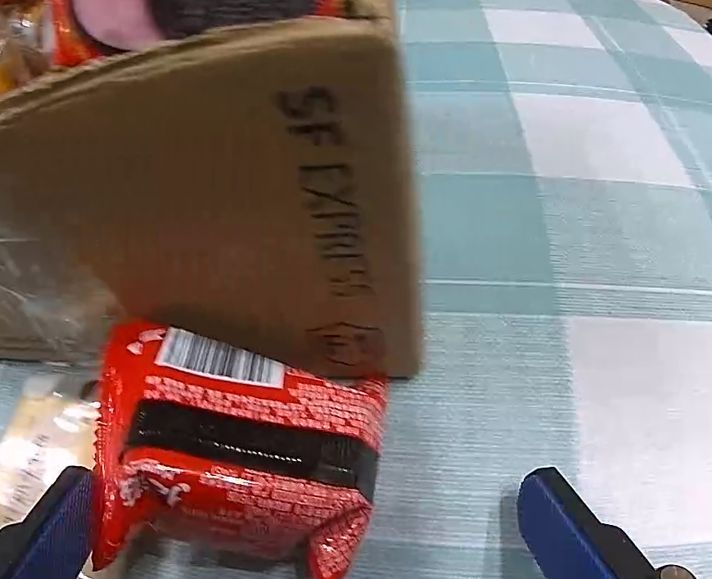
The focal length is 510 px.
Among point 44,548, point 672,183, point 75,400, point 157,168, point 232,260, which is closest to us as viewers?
point 44,548

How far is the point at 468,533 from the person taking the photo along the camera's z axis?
123 mm

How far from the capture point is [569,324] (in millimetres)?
163

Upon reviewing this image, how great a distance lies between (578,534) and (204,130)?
10.5 cm

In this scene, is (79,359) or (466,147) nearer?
(79,359)

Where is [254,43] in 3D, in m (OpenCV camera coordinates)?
(-0.016, -0.040, 0.074)

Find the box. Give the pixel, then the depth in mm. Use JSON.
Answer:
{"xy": [223, 192], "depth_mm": 99}

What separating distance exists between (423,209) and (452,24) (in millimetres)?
230

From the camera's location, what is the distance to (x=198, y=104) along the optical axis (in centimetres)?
8.2

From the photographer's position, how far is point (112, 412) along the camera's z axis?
0.361ft

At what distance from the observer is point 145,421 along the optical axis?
0.105 meters

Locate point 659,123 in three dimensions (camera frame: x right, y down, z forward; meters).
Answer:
(0.174, -0.098, 0.239)

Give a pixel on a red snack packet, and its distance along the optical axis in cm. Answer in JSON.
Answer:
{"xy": [239, 454], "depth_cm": 10.4}

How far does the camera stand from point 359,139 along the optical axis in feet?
0.287

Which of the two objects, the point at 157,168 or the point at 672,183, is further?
the point at 672,183

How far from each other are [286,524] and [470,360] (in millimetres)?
83

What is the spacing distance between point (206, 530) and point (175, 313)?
0.062 meters

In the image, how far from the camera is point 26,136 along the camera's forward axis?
0.087 meters

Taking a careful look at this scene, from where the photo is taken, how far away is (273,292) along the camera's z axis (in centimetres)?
12.5
